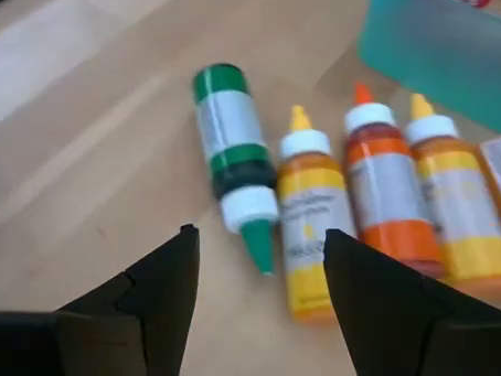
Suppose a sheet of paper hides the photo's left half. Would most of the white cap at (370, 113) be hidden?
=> no
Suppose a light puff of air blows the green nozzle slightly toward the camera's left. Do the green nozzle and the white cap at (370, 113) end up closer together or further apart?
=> further apart
